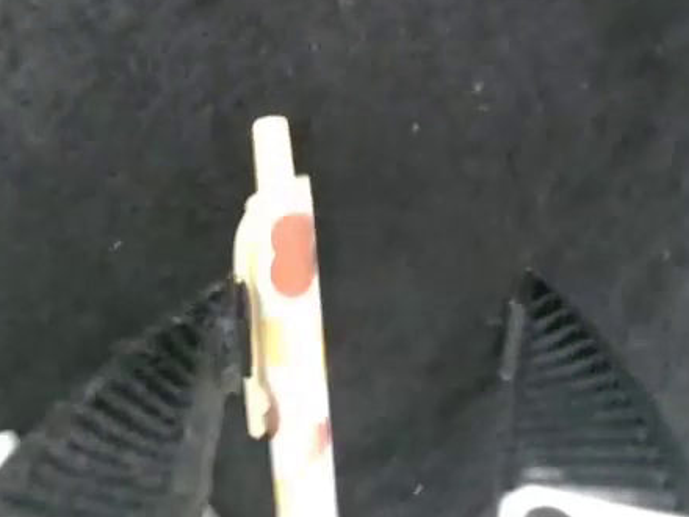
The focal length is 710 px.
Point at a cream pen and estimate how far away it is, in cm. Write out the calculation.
Position in the image: (292, 359)
Edge pixels: (251, 358), (325, 352)
Span in the image = √((325 − 251)² + (358 − 352)²) = 74 px
Actual span ≈ 1.3 cm
Distance from the camera = focal length × actual span / span in the image = 710 × 1.3 / 74 = 12.5 cm
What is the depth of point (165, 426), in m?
0.10
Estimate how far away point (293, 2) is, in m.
0.12
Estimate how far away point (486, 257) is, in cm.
13.1
